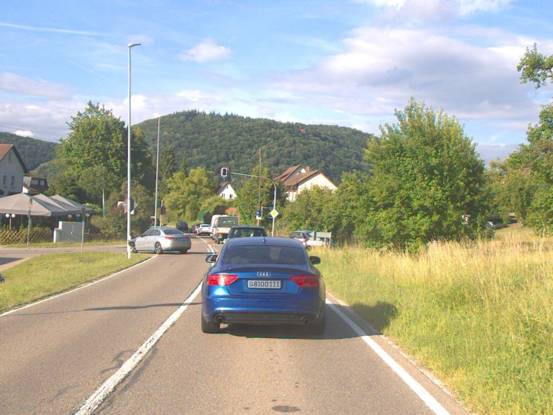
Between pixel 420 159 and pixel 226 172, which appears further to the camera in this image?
pixel 226 172

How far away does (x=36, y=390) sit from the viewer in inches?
264

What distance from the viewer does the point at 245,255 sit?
9.87 metres

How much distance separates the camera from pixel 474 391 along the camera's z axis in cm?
655

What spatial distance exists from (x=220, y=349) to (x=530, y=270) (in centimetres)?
992

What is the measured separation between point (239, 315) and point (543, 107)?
18096 mm

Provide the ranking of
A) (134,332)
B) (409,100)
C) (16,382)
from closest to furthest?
(16,382), (134,332), (409,100)

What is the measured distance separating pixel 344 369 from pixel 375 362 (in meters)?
0.54

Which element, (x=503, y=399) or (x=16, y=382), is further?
(x=16, y=382)

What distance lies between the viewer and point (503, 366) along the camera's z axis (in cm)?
719

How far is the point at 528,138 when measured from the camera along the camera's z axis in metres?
24.6

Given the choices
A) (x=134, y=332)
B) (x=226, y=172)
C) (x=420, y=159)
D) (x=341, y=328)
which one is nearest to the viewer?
(x=134, y=332)

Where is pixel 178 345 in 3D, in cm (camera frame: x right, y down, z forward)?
(-127, 171, 940)

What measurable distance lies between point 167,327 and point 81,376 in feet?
12.8

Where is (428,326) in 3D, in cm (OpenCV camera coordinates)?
(210, 156, 998)

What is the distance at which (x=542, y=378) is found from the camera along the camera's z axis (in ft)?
20.8

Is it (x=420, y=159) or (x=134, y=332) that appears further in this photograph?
(x=420, y=159)

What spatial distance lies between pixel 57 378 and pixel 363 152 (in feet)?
82.1

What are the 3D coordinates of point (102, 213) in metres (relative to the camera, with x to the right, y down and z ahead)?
(-17.99, 0.57, 75.12)

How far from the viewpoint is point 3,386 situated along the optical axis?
272 inches

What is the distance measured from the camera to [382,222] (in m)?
29.6

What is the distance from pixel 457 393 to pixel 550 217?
70.4 feet

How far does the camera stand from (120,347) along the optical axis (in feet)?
29.9
